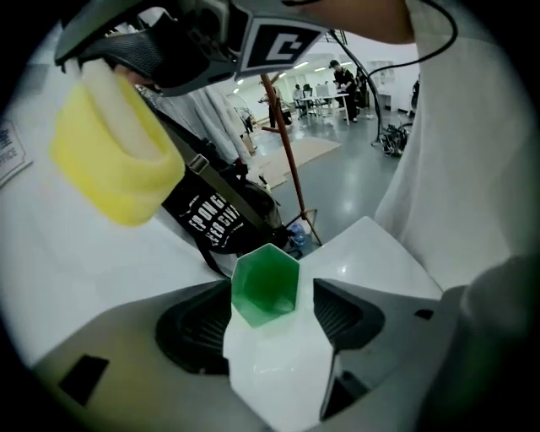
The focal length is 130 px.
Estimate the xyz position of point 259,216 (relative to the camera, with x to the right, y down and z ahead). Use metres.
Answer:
(-0.034, -0.001, 0.364)

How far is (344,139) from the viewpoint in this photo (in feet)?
6.295

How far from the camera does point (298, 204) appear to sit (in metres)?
1.268

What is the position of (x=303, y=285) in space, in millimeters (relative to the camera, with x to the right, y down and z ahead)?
(46, 98, 165)

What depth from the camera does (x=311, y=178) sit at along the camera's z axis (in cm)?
146.7

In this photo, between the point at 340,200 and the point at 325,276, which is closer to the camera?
the point at 325,276

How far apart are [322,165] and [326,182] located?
0.388m

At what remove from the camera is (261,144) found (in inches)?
112.17

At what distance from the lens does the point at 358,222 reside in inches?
7.71

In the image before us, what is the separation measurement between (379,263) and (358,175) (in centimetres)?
152.6

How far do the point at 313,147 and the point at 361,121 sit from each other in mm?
2094

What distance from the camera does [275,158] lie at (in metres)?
2.123

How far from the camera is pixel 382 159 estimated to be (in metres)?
1.337

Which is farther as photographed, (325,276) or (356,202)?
(356,202)

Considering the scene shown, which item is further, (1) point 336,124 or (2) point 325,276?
(1) point 336,124

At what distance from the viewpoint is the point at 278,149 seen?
2324mm

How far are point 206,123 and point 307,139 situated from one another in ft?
7.400
